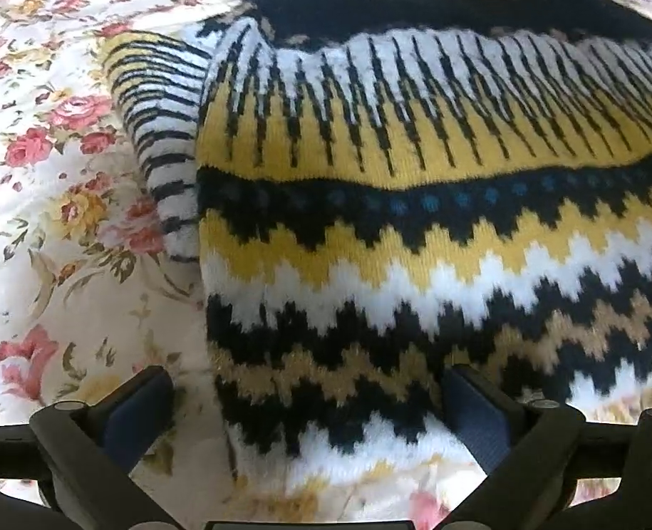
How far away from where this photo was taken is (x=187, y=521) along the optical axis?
12.8 centimetres

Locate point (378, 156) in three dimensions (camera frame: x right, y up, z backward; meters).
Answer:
(0.018, 0.038, -0.184)

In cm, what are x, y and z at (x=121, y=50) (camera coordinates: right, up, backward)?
(-9.1, 9.6, -21.4)

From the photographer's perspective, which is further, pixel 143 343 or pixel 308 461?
pixel 143 343

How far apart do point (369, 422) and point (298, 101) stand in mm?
117

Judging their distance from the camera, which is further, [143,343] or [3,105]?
[3,105]

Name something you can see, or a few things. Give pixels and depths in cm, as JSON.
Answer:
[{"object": "striped sleeve", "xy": [164, 117], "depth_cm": 18.0}, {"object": "folded knitted sweater", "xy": [457, 209], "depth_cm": 17.6}]

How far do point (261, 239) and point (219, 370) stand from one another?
40 mm

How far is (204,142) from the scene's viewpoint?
0.163 m

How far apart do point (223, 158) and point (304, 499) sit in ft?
0.338

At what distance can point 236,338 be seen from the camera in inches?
5.52

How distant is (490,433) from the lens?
4.31 inches

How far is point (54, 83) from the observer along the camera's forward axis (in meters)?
0.233

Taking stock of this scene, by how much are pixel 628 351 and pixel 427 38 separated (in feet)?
0.529

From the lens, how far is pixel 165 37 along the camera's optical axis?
220 mm

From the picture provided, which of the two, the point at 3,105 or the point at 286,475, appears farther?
the point at 3,105

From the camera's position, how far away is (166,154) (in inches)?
6.60

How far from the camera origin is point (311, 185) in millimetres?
167
